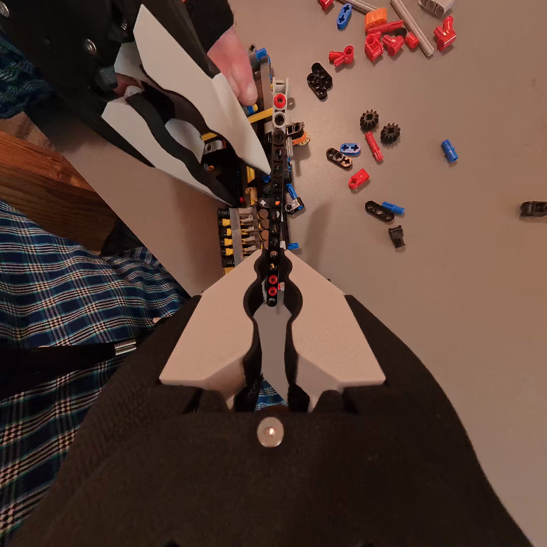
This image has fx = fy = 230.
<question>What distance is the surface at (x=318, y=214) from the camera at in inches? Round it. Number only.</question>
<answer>8</answer>
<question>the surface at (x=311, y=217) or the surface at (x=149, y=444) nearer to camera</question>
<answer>surface at (x=149, y=444)</answer>
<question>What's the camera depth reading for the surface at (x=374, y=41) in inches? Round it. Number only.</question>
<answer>7</answer>
